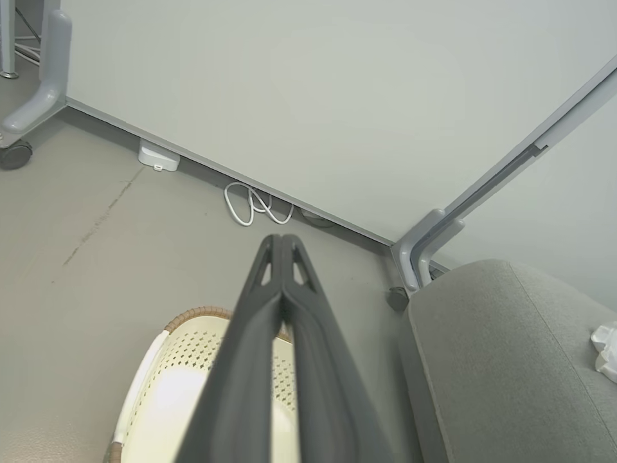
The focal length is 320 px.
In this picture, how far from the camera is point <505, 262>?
Somewhere near 60.8 cm.

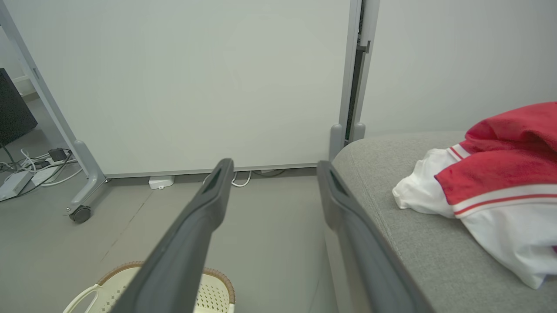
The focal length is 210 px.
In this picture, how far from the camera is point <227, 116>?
Somewhere near 72.4 cm.

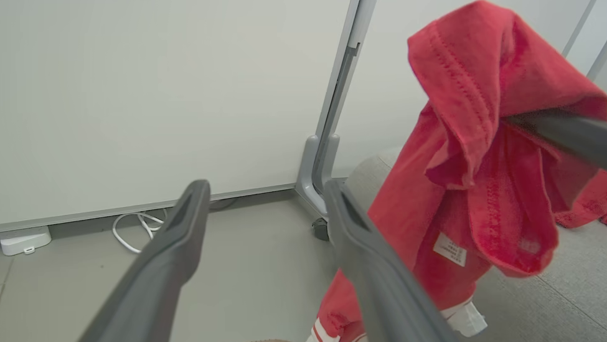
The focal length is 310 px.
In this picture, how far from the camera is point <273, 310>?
Somewhere near 64.2 cm.

